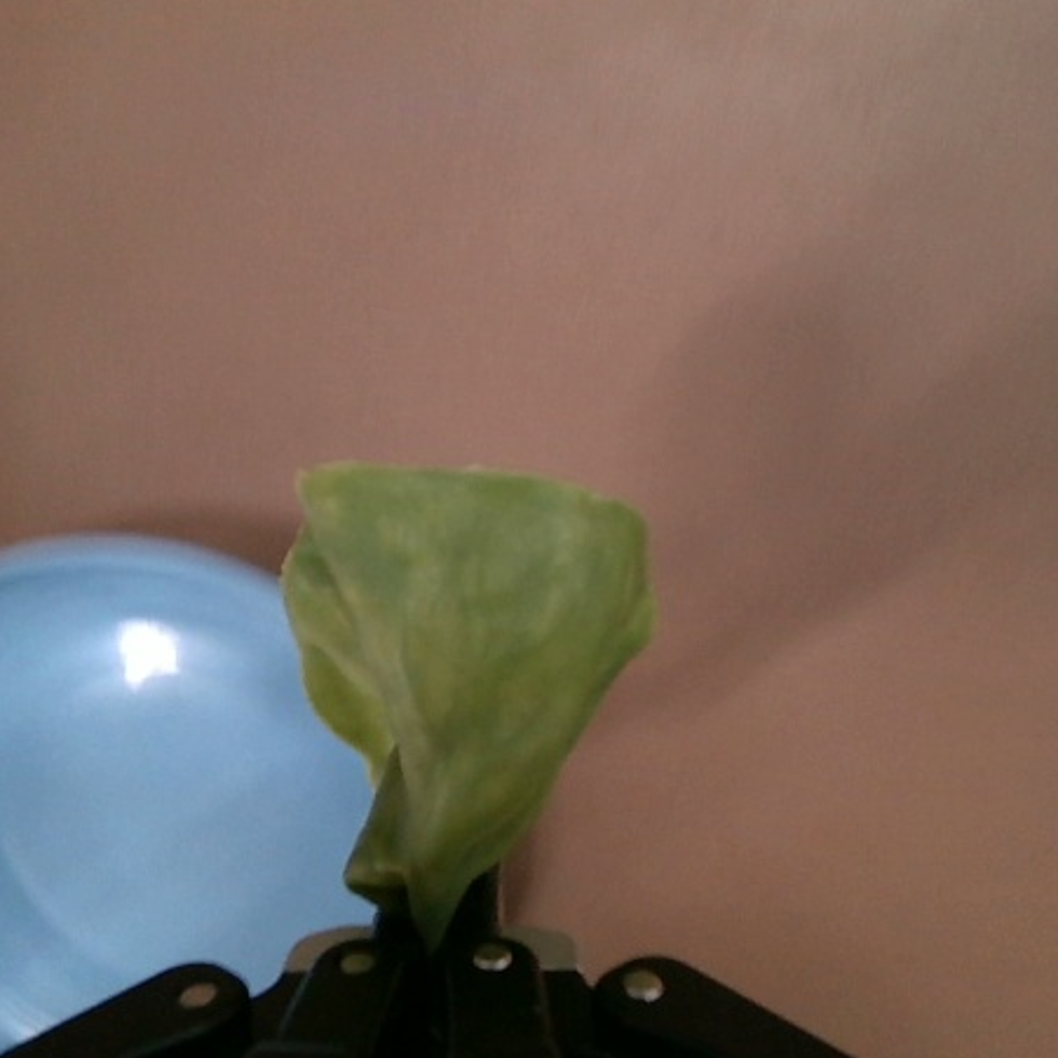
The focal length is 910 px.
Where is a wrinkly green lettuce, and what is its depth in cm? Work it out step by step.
Position in the image: (468, 604)
Edge pixels: (449, 919), (475, 469)
Apparent span = sqrt((475 - 449)**2 + (919 - 469)**2) = 451 px
Physical span ~ 7.0 cm
Distance from the camera = focal length * physical span / apparent span = 910 * 7.0 / 451 = 14.1 cm
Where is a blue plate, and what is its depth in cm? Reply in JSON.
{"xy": [83, 782], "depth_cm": 27.8}
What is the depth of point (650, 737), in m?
0.27
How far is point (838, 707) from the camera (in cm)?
26.1
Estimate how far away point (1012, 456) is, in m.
0.24
